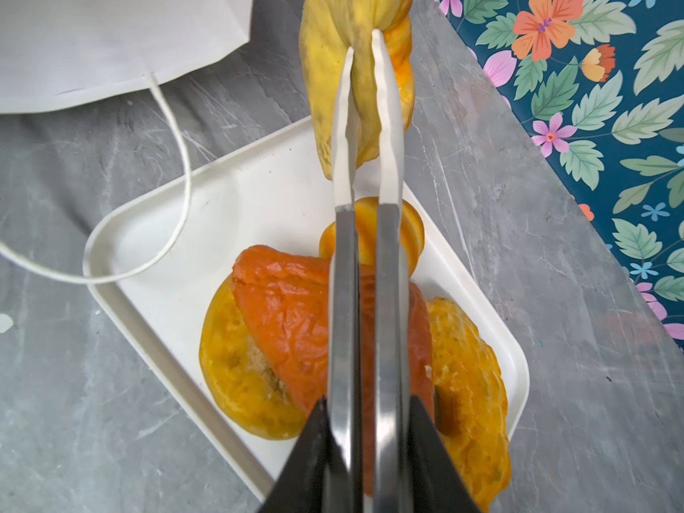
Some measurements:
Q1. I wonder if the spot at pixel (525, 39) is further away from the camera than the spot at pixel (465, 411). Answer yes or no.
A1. Yes

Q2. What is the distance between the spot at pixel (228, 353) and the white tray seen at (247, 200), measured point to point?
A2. Around 104 millimeters

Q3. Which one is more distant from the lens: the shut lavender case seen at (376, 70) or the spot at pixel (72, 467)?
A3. Not in view

